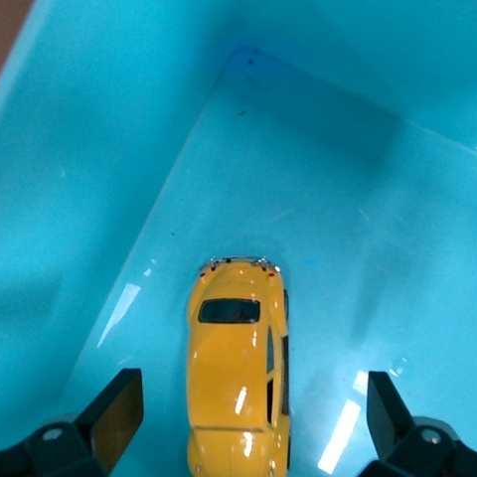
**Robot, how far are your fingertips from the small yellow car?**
approximately 1.3 centimeters

